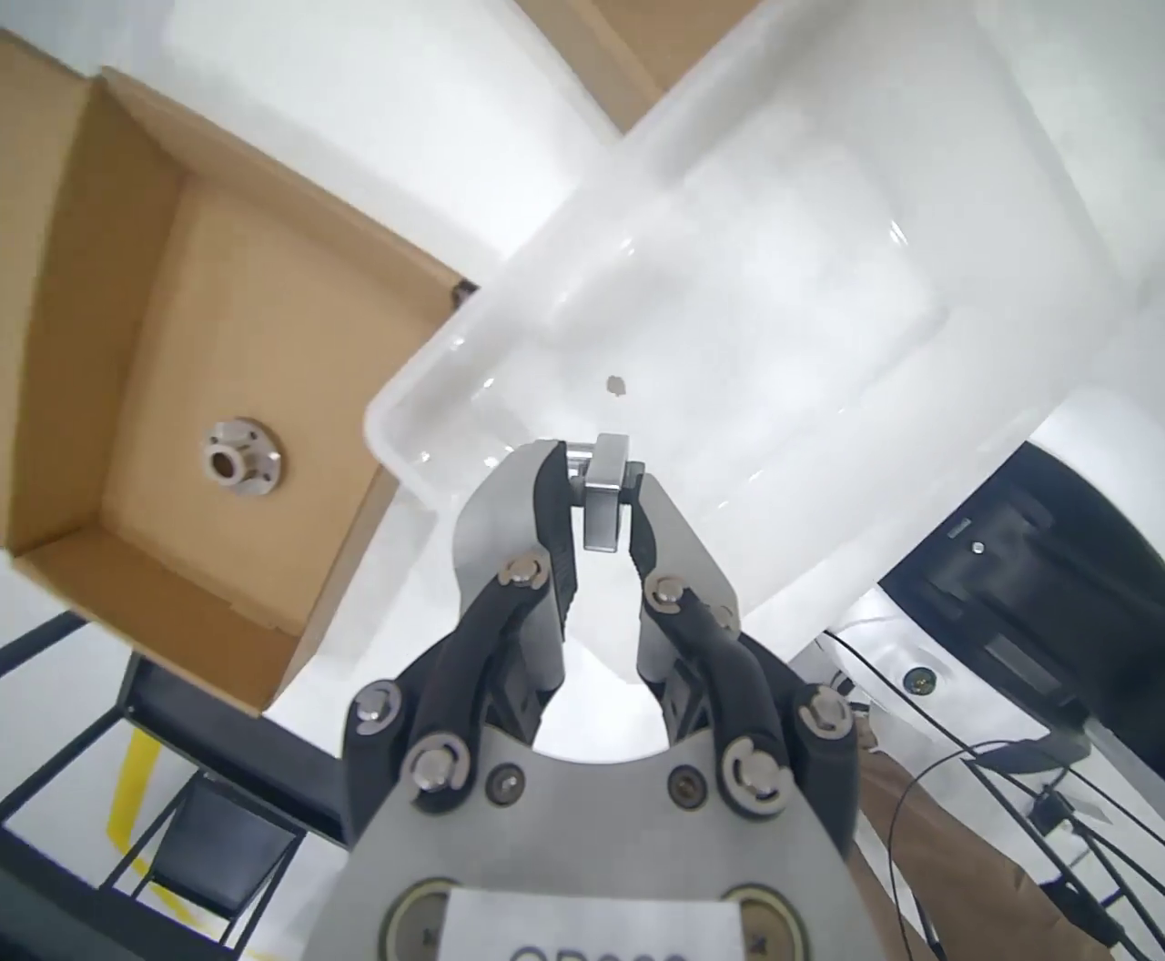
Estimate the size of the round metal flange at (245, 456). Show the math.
Physical size ≈ 5.1 cm
Endpoints: (202, 456), (281, 456)
Size in the image = 281 - 202 = 79 px
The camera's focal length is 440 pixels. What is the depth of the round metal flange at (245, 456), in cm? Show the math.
Distance from the camera = focal length * physical size / size in the image = 440 * 5.1 / 79 = 28.4 cm
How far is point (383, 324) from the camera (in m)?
0.272
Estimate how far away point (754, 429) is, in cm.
28.4
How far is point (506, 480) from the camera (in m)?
0.118
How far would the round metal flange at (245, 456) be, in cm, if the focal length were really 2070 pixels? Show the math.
Distance from the camera = focal length * physical size / size in the image = 2070 * 5.1 / 79 = 133.6 cm
